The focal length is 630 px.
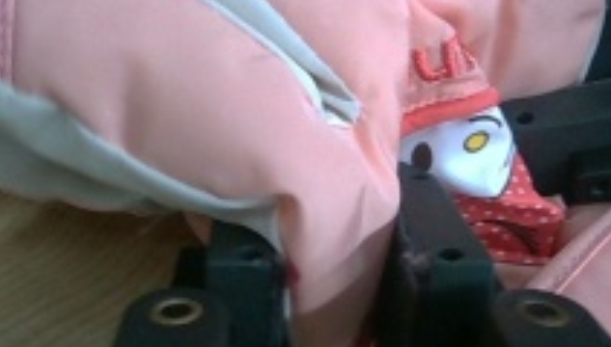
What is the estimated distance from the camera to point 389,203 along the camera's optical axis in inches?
3.28

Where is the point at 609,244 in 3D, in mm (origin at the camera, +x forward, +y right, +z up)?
(93, 43, -10)

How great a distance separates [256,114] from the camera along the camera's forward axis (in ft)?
0.235

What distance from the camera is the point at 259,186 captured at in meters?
0.074

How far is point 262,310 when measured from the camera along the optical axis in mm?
76

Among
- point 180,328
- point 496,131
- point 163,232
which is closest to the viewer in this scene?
point 180,328

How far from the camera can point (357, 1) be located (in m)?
0.078

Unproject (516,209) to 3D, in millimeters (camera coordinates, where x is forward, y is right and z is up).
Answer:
(94, 31, -5)

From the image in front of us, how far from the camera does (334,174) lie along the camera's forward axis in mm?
77

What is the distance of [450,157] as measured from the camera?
9.3 cm

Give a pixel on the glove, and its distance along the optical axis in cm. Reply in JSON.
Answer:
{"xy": [201, 33], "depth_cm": 7.0}

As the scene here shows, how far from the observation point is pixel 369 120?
80mm

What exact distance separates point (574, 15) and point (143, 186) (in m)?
0.071

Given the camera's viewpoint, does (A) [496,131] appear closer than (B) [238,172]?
No

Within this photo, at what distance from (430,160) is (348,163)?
0.023m

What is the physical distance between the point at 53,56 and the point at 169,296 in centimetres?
2.9

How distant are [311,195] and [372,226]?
0.011 meters

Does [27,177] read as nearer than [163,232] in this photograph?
Yes
